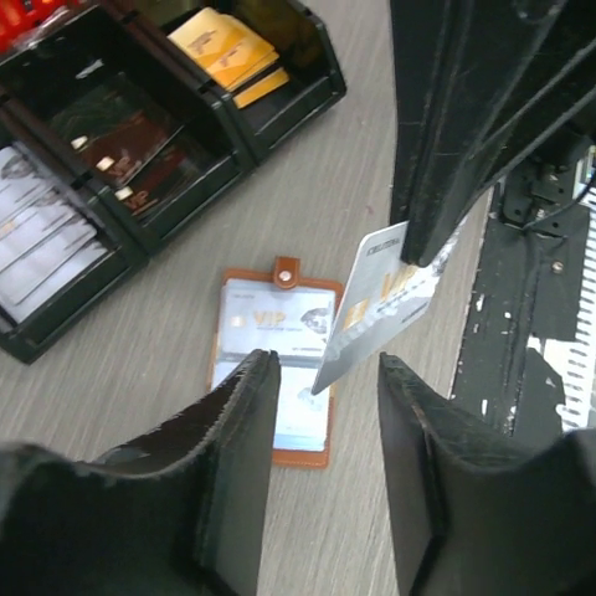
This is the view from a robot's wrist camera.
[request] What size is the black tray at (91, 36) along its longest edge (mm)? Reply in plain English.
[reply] Taking its longest dimension, the black tray at (91, 36) measures about 177 millimetres.
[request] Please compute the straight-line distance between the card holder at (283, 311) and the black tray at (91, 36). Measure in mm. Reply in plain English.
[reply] Taking depth into account, the card holder at (283, 311) and the black tray at (91, 36) are 282 millimetres apart.
